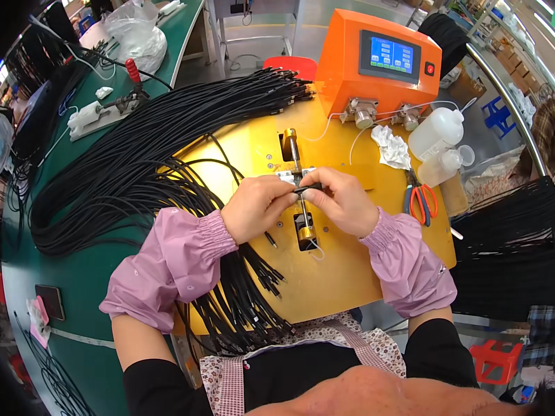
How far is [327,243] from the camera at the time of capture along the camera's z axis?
336 millimetres

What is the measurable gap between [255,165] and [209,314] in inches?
9.98

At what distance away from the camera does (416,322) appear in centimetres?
24.4

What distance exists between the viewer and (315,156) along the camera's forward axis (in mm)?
372

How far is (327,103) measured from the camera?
41.0 cm

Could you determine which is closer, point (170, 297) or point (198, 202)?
point (170, 297)

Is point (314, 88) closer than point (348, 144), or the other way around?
point (348, 144)

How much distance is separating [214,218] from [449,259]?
461 millimetres

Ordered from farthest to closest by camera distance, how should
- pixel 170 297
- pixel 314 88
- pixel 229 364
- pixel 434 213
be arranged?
pixel 314 88, pixel 434 213, pixel 170 297, pixel 229 364

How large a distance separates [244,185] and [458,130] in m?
0.401

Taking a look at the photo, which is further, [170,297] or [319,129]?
[319,129]

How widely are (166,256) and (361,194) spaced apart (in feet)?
0.788

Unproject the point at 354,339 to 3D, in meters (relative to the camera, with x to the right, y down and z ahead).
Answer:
(0.111, 0.200, 0.263)

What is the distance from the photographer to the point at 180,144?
341 millimetres

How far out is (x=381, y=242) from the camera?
0.241 m

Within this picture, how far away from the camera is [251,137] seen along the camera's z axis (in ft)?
1.239

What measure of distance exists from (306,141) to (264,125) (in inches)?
3.39

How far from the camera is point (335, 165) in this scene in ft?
1.217

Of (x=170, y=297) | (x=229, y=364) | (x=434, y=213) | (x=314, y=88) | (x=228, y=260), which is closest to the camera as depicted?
(x=229, y=364)

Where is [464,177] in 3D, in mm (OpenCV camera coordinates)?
(894, -148, 724)

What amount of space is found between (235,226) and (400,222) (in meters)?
0.213

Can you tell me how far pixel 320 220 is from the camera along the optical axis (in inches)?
13.36

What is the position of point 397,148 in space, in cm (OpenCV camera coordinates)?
(24.5, -12.4, 37.9)
